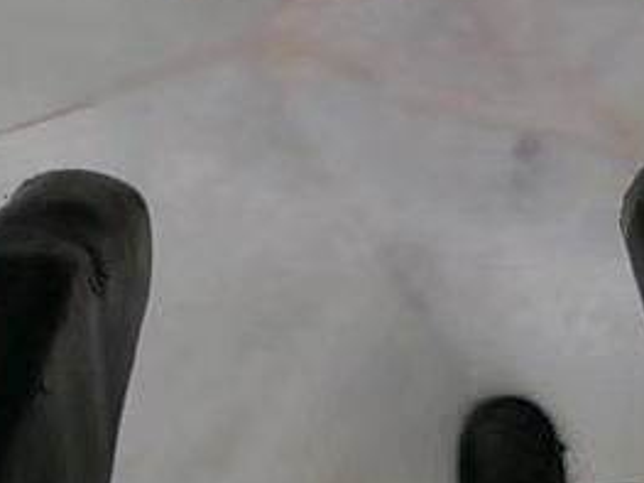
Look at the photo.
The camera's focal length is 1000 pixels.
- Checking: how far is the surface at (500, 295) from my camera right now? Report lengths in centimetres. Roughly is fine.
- 66 centimetres
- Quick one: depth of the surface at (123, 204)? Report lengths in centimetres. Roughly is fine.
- 10 centimetres
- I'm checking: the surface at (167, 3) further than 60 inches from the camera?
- No
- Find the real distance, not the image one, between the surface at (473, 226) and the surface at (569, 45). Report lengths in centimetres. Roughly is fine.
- 14 centimetres
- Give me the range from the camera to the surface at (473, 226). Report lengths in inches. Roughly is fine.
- 26 inches
